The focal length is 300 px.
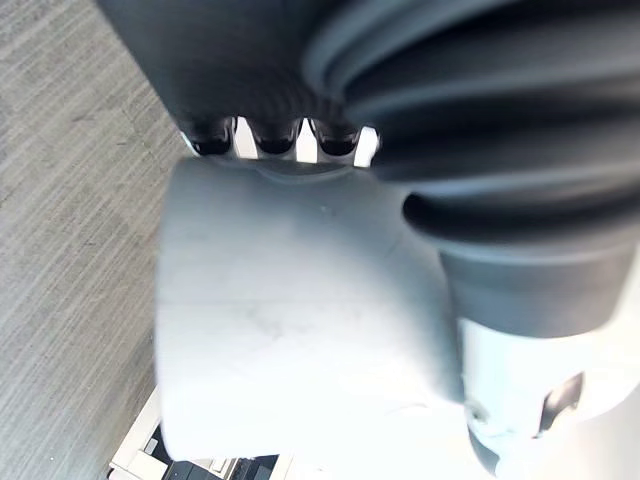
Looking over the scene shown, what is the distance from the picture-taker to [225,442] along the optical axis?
78 mm

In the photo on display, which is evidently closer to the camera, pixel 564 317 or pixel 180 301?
pixel 564 317

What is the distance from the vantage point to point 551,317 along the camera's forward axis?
0.06 meters

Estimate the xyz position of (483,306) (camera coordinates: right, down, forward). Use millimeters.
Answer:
(32, 12, 62)

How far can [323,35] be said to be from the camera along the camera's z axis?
0.174 ft

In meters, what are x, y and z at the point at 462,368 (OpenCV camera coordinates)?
(0.035, 0.032, 0.080)

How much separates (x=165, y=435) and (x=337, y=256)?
0.06 m

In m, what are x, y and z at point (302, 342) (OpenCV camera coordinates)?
(-0.007, 0.024, 0.078)

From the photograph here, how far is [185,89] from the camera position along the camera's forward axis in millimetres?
74

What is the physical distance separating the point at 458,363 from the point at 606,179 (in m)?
0.06

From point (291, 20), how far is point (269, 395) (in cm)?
8.1

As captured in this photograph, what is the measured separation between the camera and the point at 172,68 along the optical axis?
6.8 centimetres

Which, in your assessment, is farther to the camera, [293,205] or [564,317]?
[293,205]

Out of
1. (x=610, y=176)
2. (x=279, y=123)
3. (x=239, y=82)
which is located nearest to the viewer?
(x=610, y=176)

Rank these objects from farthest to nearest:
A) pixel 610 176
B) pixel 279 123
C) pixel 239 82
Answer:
pixel 279 123, pixel 239 82, pixel 610 176

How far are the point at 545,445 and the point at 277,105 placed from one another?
107mm

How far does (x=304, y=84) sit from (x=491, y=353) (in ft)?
0.24

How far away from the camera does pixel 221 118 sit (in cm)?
8.9

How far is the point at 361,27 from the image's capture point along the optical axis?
0.05 metres

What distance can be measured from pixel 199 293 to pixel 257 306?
0.01 m

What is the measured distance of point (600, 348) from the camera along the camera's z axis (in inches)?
2.58

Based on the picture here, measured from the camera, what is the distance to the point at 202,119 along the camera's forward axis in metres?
0.09

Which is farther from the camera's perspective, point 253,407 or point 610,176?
point 253,407
